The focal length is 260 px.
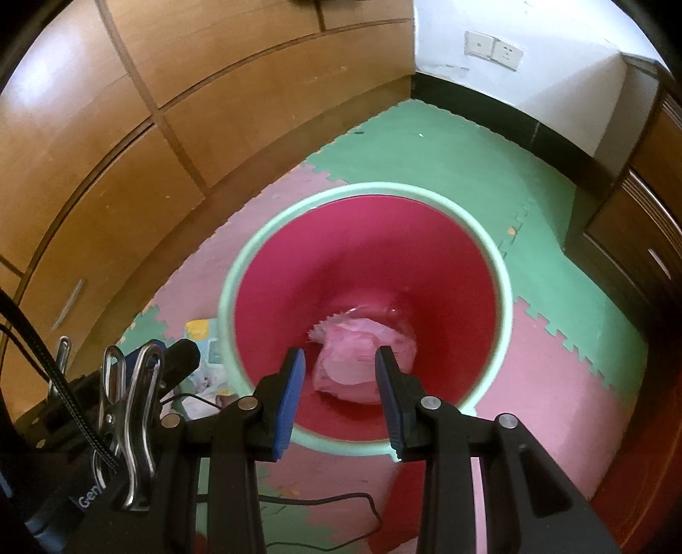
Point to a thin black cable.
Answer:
[324,501]

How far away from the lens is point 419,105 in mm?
757

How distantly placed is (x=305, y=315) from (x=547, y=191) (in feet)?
2.34

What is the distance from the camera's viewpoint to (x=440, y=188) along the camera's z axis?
565 millimetres

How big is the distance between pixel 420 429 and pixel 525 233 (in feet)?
1.96

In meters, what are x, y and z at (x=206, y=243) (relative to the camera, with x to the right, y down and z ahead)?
(-0.336, -0.107, 0.589)

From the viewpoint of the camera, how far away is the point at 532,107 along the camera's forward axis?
48.5 centimetres

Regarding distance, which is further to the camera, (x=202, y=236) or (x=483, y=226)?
(x=202, y=236)

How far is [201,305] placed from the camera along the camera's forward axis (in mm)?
515

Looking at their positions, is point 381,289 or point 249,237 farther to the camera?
point 249,237

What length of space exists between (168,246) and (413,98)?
0.96 metres

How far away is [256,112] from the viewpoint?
1.439 feet

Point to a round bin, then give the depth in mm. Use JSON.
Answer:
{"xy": [503, 273], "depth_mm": 184}

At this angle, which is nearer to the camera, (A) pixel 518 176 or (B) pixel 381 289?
(B) pixel 381 289

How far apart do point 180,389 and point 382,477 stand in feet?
1.37

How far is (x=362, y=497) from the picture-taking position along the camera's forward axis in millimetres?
323

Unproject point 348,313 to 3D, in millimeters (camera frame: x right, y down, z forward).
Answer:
(13, 45, 434)

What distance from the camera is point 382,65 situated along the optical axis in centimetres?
55.9

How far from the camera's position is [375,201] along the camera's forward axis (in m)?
0.26

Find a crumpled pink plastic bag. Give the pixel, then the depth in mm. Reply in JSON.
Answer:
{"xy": [362, 358], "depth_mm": 332}
